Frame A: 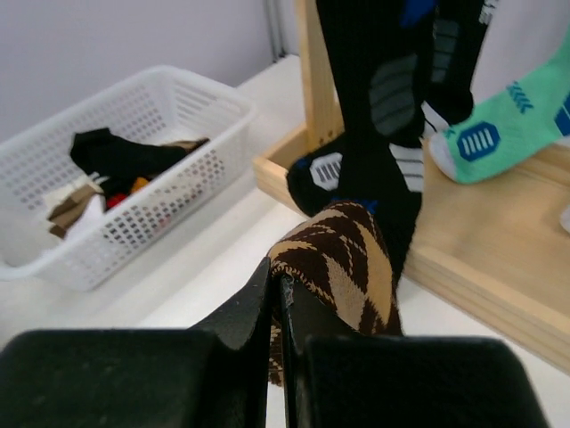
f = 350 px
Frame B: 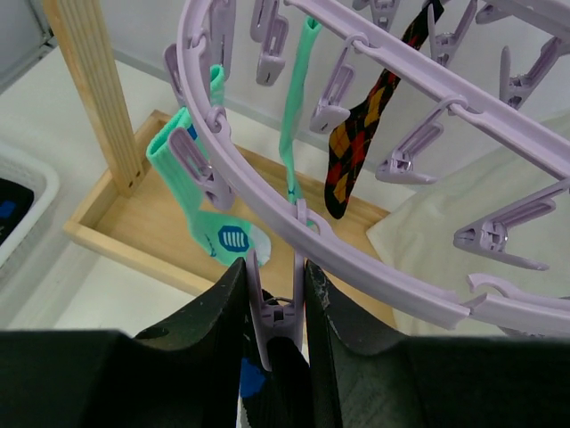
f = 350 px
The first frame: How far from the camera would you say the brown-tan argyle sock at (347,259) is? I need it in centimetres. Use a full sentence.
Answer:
The estimated depth of the brown-tan argyle sock at (347,259) from the camera is 13.8 cm.
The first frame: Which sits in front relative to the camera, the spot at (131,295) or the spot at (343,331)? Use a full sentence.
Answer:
Comparing how far the spot at (131,295) and the spot at (343,331) are from the camera, the nearer is the spot at (343,331).
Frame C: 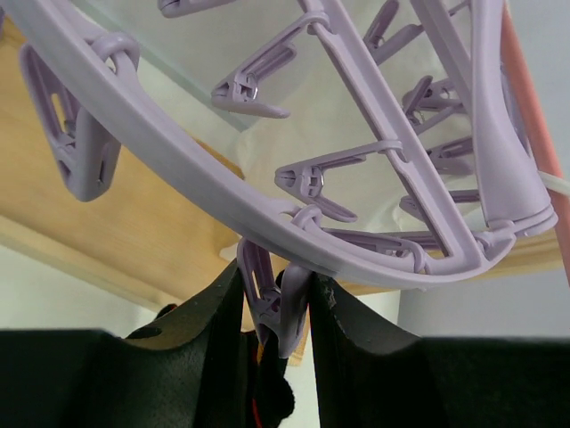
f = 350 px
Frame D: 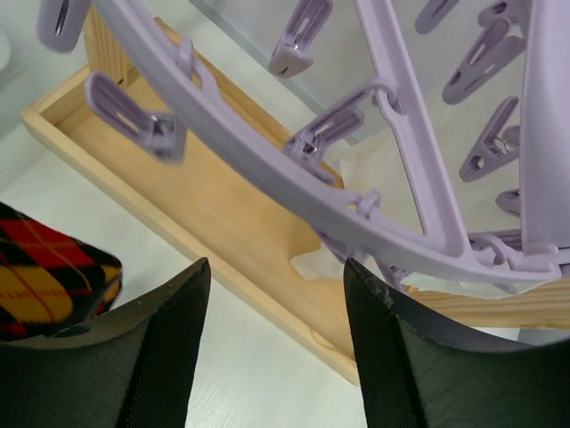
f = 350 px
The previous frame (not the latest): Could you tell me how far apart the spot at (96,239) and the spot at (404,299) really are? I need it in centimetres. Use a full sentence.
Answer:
Measured point to point, the spot at (96,239) and the spot at (404,299) are 67.1 cm apart.
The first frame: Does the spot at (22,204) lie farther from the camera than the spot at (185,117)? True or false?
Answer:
False.
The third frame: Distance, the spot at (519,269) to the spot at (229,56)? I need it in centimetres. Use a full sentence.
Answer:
The vector from the spot at (519,269) to the spot at (229,56) has a length of 48.5 cm.
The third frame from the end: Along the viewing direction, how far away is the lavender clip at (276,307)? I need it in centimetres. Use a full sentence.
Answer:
The distance between the lens and the lavender clip at (276,307) is 14.2 cm.
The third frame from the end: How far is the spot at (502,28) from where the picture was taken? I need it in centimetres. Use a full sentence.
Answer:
As far as I can tell, the spot at (502,28) is 43.3 cm from the camera.
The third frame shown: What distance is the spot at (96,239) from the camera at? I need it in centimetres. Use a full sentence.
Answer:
In camera coordinates, the spot at (96,239) has a depth of 43.2 cm.
